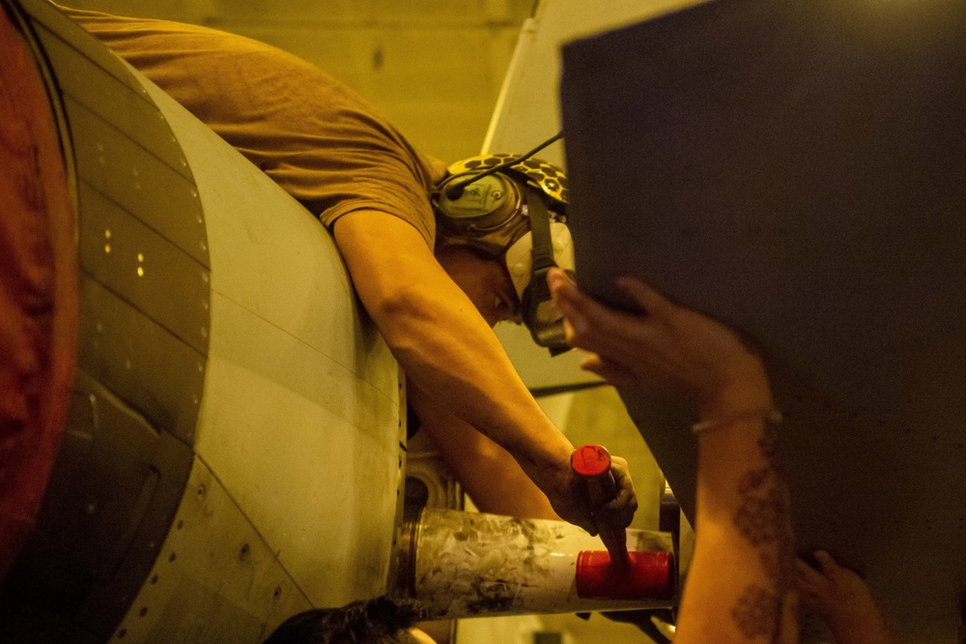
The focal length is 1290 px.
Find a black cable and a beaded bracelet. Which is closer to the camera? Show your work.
Black cable: at (463, 185), depth ~ 153.2 cm
Beaded bracelet: at (757, 413), depth ~ 101.1 cm
Compare the depths: 101.1 < 153.2
Answer: beaded bracelet
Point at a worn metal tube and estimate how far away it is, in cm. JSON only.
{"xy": [523, 567], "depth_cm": 137.9}
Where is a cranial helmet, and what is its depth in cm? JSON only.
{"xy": [512, 227], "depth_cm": 154.3}
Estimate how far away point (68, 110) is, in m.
1.04
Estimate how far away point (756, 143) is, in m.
0.97
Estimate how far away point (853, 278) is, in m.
1.02
